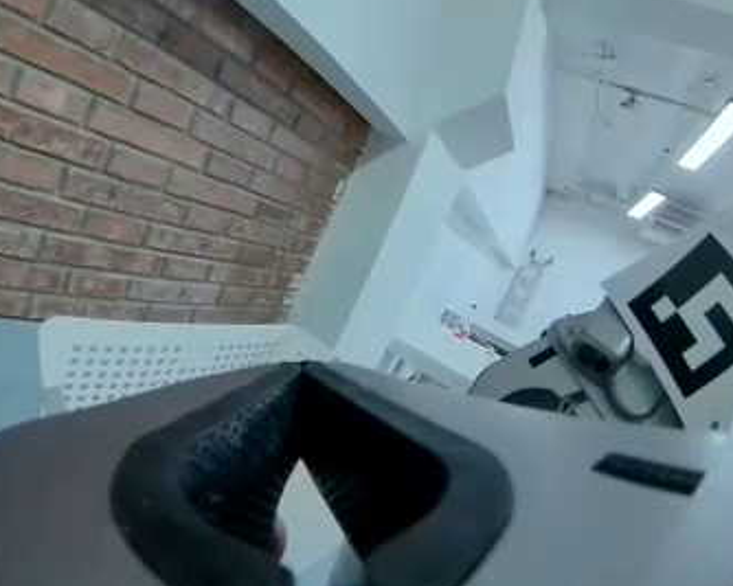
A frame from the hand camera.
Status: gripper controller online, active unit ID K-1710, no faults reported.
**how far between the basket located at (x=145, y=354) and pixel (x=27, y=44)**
45.0 centimeters

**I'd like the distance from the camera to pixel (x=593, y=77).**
239.7 centimeters

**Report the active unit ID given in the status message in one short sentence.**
The active unit ID is K-1710.

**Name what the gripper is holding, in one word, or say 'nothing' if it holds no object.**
Nothing

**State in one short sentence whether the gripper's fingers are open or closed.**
The gripper's fingertips are closed together.

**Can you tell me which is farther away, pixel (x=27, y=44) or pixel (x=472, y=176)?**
pixel (x=472, y=176)

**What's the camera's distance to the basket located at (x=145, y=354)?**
31.2 centimeters

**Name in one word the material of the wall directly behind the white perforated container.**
Brick

